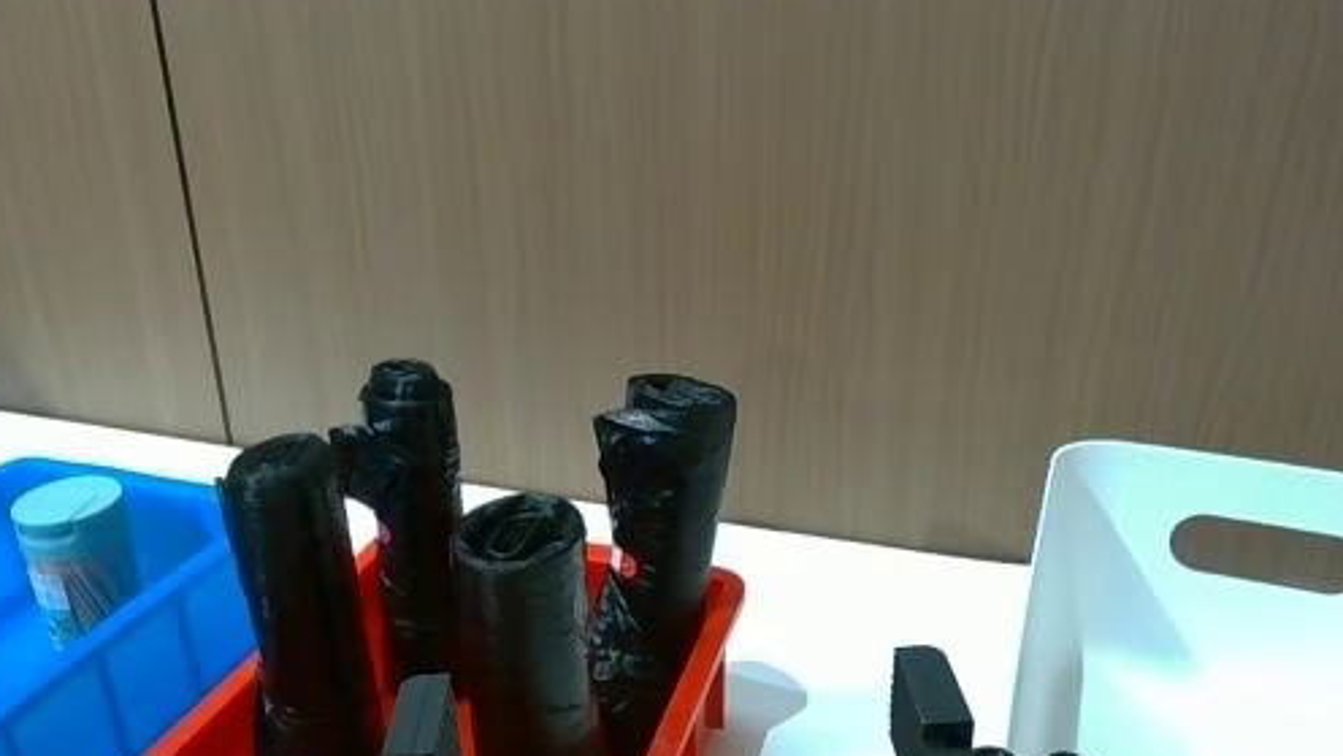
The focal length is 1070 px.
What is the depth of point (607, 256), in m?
0.621
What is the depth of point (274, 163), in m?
0.672
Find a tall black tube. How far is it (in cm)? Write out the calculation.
Position in the image: (320, 730)
Opposite edges: (255, 626), (359, 612)
Size in the image = sqrt((359 - 255)^2 + (626 - 612)^2) = 105 px
Physical size ≈ 3.6 cm
Depth = focal length * physical size / size in the image = 1070 * 3.6 / 105 = 36.7 cm
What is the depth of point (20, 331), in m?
0.789
